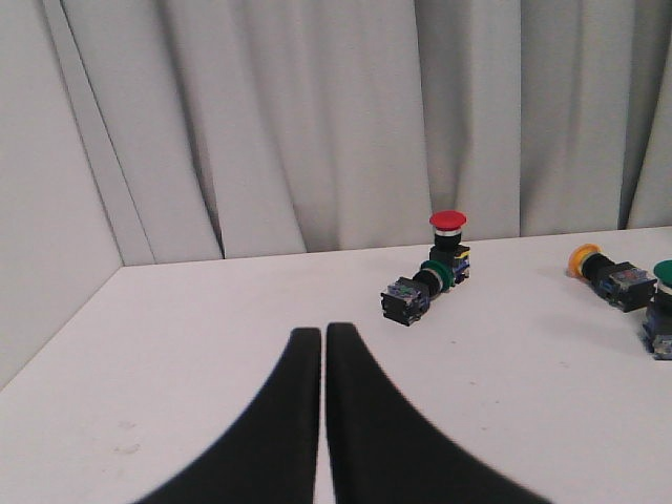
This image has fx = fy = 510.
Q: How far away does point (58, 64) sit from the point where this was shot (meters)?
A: approximately 0.613 meters
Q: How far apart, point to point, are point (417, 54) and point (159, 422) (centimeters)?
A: approximately 45.5 centimeters
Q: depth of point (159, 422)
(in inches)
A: approximately 17.1 inches
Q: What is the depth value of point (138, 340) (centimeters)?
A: approximately 55.4 centimeters
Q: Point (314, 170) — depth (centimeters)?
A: approximately 66.7 centimeters
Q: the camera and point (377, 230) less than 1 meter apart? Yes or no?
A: yes
